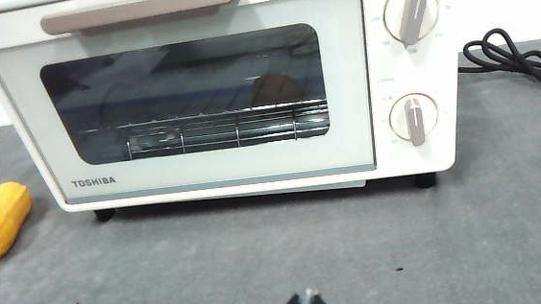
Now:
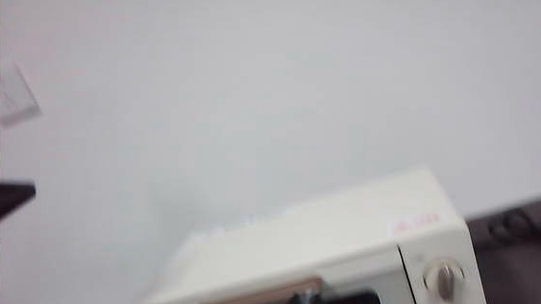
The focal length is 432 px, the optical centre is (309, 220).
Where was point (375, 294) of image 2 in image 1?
[313, 30]
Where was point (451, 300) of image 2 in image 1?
[413, 48]
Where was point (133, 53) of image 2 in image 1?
out of view
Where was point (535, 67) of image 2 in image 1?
out of view
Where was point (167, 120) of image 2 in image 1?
out of view
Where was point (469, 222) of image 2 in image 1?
hidden
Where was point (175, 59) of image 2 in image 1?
out of view
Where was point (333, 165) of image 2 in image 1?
out of view
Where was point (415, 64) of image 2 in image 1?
out of view
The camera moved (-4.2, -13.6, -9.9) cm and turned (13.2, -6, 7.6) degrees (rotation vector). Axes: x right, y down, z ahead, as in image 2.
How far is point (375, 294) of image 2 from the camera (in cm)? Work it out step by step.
Same point in image 1: (313, 30)
Lens distortion: small
Corrected for the turn = (313, 30) rotated by (-13.2, 6, -7.6) degrees = (339, 137)
Shift in y = 137 - 294 = -157 px
Pixels from centre = 137 - 220 = -83 px
Depth = (focal length * move down - pixels from centre * move ahead) / shift = (432 * (-13.6) - (-83) * (-9.9)) / (-157) = (-5875.2 - 821.7) / (-157) = -6696.9 / (-157) = 42.7 cm
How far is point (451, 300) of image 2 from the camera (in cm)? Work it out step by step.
Same point in image 1: (413, 48)
Lens distortion: small
Corrected for the turn = (413, 48) rotated by (-13.2, 6, -7.6) degrees = (437, 138)
Shift in y = 138 - 300 = -162 px
Pixels from centre = 138 - 220 = -82 px
Depth = (focal length * move down - pixels from centre * move ahead) / shift = (432 * (-13.6) - (-82) * (-9.9)) / (-162) = (-5875.2 - 811.8) / (-162) = -6687 / (-162) = 41.3 cm
